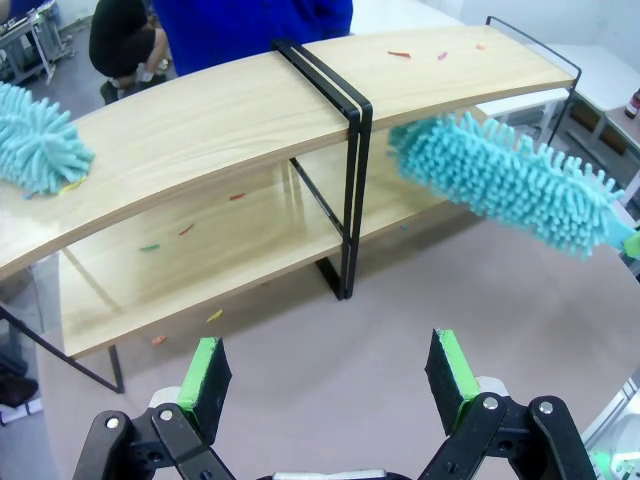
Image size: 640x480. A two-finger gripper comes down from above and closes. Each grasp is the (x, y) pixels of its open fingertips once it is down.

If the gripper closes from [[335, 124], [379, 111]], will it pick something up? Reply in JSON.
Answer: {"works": false, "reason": "off_balance"}

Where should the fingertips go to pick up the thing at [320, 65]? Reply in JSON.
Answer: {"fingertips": [[292, 84], [341, 69]]}

